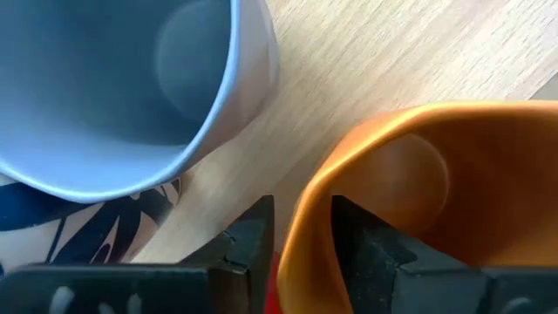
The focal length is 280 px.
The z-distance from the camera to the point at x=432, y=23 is 13.5 cm.
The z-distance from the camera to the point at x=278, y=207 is 16.7 cm.
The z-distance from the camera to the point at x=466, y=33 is 13.4 cm.
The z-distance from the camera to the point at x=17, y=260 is 7.3 cm.
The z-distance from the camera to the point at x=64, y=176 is 7.4 cm.
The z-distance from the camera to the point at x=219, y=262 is 5.9 cm.
